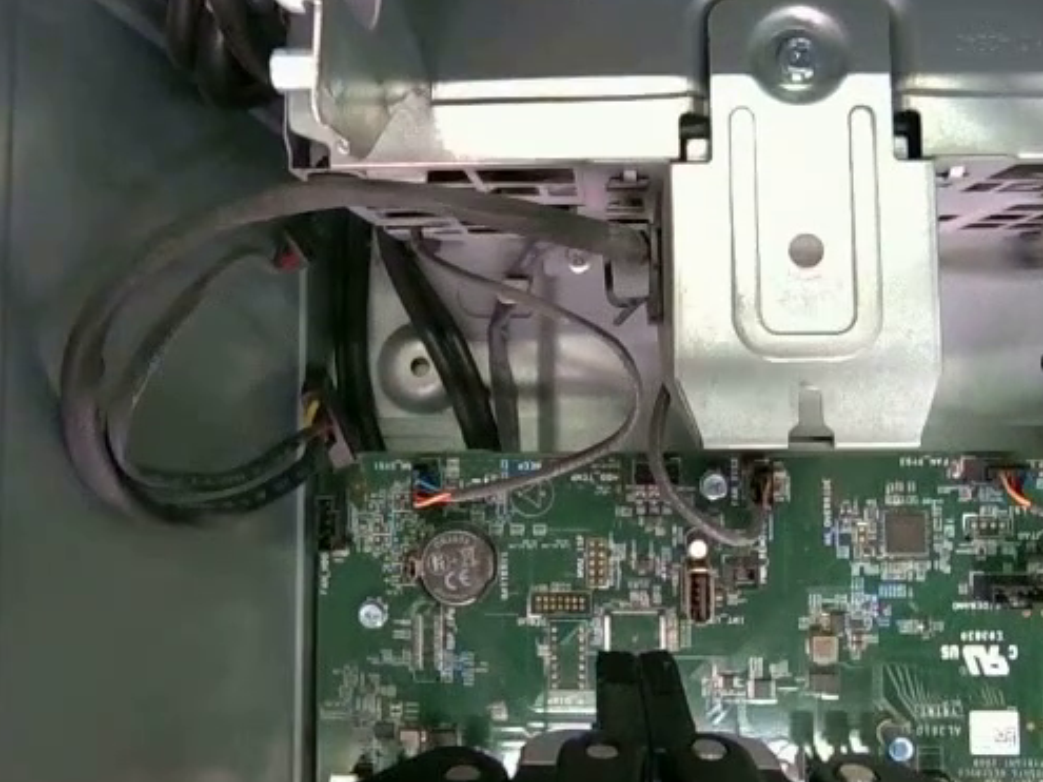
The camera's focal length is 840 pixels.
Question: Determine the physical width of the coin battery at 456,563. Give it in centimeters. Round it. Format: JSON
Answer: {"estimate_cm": 2}

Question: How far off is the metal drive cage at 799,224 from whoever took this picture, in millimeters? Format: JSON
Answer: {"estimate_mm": 152}

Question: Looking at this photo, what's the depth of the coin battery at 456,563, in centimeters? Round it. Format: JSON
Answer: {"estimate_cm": 22}

